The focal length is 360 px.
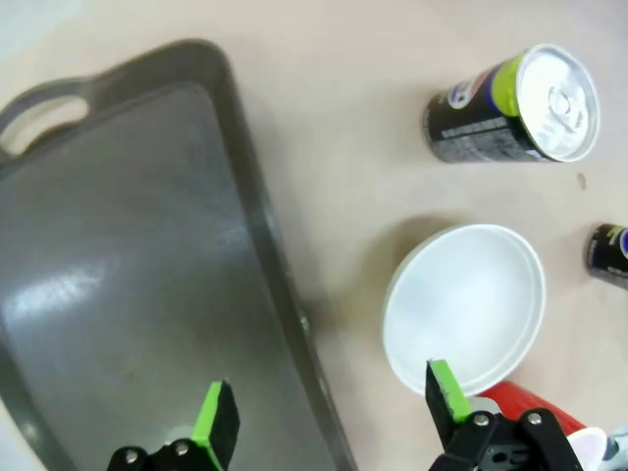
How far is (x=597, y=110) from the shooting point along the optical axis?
0.114 meters

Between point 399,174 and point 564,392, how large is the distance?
0.283 meters

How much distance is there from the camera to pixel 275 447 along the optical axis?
0.812 feet

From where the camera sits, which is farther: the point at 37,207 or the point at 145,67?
the point at 37,207

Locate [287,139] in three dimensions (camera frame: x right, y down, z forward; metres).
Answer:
(-0.016, -0.063, 0.215)

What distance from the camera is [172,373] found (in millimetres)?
230

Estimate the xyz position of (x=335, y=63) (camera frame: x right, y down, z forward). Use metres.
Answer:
(0.014, -0.114, 0.209)

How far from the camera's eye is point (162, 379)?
0.755ft

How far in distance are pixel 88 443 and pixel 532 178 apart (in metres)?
0.432

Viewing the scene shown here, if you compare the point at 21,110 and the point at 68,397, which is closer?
the point at 21,110

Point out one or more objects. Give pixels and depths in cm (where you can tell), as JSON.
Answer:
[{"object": "white bowl", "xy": [467, 303], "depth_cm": 24.3}, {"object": "black can", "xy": [515, 104], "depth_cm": 11.6}, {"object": "red cup", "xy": [526, 404]}]

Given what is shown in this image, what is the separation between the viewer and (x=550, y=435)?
0.073 metres

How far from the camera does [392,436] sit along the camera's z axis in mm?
258

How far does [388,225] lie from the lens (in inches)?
9.01

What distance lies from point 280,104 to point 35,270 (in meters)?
0.216

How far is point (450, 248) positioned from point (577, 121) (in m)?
0.133

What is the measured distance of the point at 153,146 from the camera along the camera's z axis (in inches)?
8.13

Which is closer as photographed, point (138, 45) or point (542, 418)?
point (542, 418)
